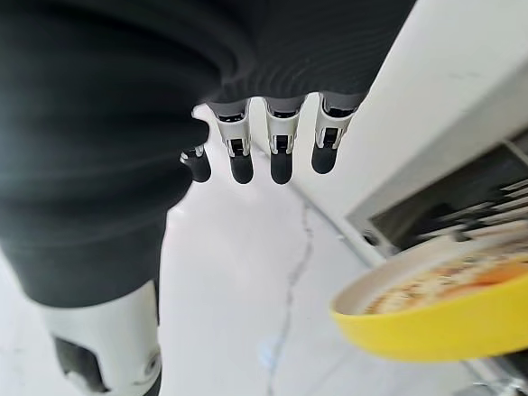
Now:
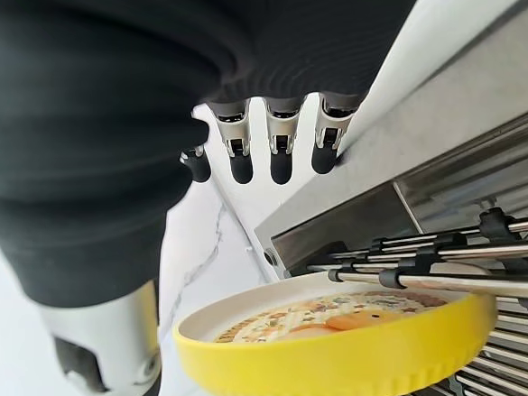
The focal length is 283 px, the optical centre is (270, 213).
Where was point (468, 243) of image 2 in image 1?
out of view
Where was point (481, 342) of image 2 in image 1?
out of view
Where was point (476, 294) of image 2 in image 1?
out of view
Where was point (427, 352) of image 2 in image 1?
out of view
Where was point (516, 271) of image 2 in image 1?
out of view
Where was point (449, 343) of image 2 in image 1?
out of view
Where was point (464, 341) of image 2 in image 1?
out of view
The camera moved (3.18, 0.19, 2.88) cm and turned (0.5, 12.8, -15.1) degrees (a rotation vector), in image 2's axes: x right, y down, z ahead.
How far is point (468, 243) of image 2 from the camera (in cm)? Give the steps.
In image 1: out of view, so can't triangulate
Depth ≈ 18.1 cm
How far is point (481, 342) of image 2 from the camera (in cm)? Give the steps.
In image 1: out of view, so can't triangulate
Depth ≈ 13.6 cm
